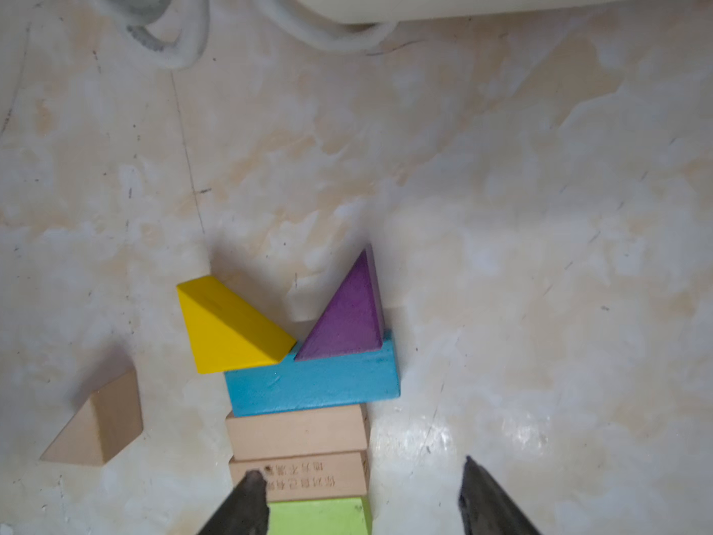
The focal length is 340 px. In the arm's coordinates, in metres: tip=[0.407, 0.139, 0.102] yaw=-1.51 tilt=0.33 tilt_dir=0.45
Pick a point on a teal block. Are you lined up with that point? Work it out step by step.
Teal block: pixel (361, 377)
Spot straight below the gripper: (387, 379)
Error right in the image ≈ -0.013 m
Error up in the image ≈ 0.001 m
Image right, in the arm's axes = (cos(yaw), sin(yaw)) = (cos(-1.51), sin(-1.51)) = (0.061, -0.998)
Image up, in the arm's axes = (-sin(yaw), cos(yaw)) = (0.998, 0.061)
Move = error right · image right + error up · image up = -0.013 · (0.061, -0.998) + 0.001 · (0.998, 0.061) = (0.000, 0.013) m
New position = tip + move = (0.407, 0.139) + (0.000, 0.013) = (0.407, 0.152) m
Length of the move = √(0.000² + 0.013²) = 0.013 m
Lined up (within 0.02 m)? 0.013 < 0.02, so yes
